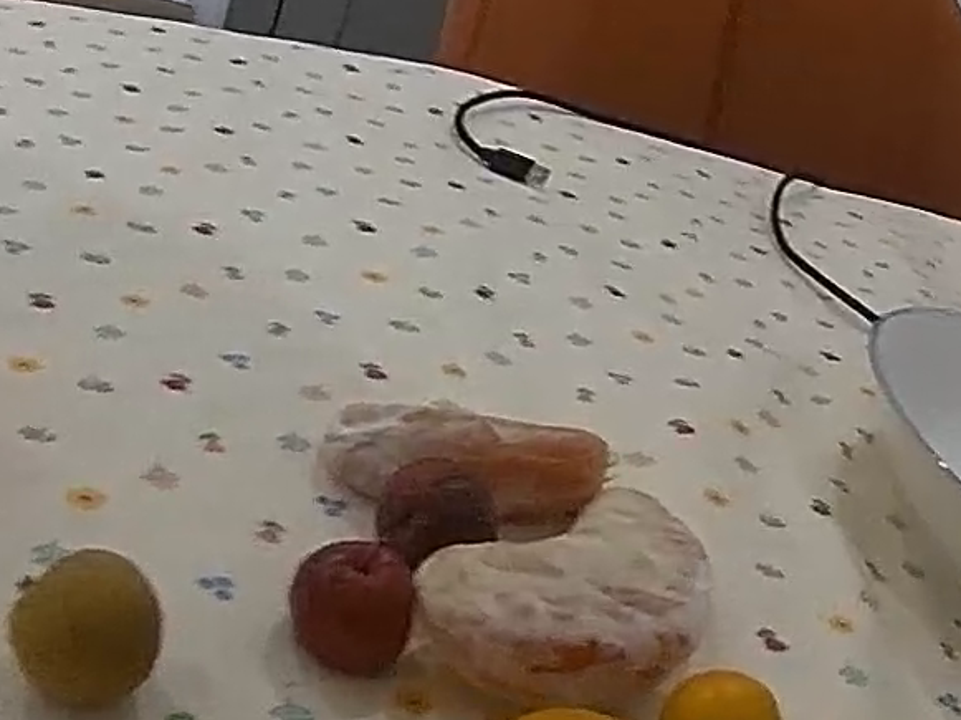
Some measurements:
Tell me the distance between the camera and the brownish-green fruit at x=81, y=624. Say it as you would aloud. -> nineteen centimetres
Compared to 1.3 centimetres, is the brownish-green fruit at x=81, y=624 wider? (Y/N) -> Y
